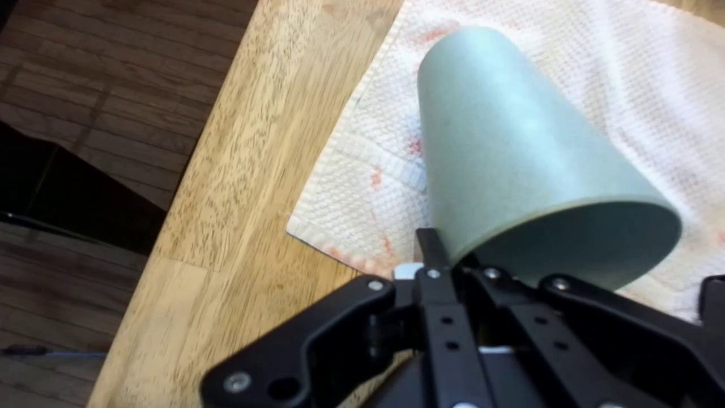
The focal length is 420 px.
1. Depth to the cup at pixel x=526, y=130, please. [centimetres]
14.3 centimetres
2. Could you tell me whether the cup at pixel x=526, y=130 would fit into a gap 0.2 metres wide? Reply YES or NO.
YES
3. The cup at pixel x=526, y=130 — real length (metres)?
0.127 metres
